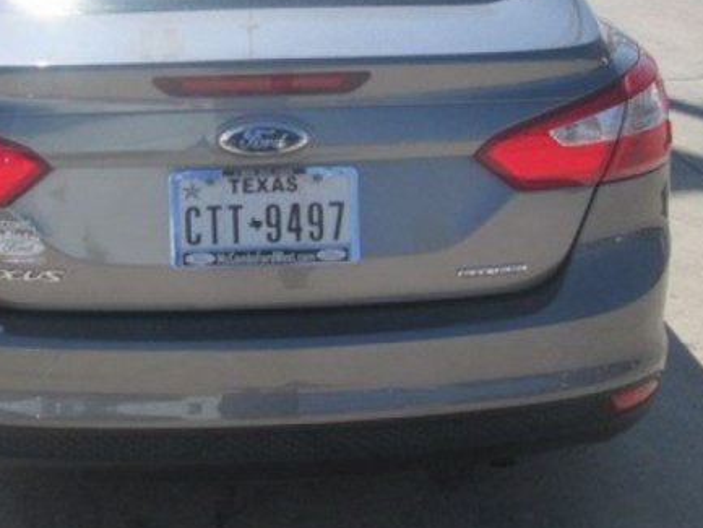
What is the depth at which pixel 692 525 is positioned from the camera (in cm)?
317

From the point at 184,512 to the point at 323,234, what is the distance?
1096mm

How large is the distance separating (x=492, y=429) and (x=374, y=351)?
0.31 m

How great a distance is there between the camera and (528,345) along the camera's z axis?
2.52 meters

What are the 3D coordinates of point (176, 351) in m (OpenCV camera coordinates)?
(-0.34, 0.17, 2.42)

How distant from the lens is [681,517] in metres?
3.21

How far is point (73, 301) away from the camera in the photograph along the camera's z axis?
245 centimetres

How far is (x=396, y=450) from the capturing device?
8.36 ft

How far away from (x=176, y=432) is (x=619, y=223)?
1.01m

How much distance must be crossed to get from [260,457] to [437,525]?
82 centimetres

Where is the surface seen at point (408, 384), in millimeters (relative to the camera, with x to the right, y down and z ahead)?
(111, 236, 2483)

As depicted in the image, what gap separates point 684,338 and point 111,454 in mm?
2227

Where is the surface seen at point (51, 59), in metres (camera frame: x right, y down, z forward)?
(-0.60, -0.41, 2.41)

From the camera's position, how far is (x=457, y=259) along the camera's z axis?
249cm

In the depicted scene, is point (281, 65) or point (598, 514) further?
point (598, 514)

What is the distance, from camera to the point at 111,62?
2397 millimetres

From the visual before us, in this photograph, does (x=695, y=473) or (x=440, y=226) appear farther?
(x=695, y=473)

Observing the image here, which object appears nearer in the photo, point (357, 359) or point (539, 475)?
point (357, 359)

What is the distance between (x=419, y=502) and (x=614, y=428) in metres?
0.72

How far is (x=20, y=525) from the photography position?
3157 millimetres

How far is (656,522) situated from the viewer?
3189 millimetres
